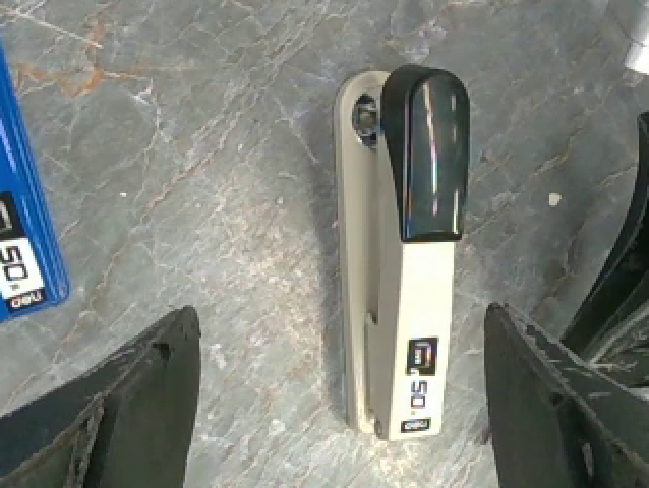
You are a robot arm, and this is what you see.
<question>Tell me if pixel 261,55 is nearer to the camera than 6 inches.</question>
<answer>Nope.</answer>
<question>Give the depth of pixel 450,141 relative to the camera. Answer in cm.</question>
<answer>28.9 centimeters.</answer>
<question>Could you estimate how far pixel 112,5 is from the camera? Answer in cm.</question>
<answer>30.8 centimeters.</answer>
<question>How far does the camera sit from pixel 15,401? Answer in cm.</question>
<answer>29.8 centimeters.</answer>
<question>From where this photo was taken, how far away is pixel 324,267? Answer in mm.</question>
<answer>340 millimeters.</answer>
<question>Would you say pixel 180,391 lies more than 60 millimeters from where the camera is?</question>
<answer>Yep.</answer>
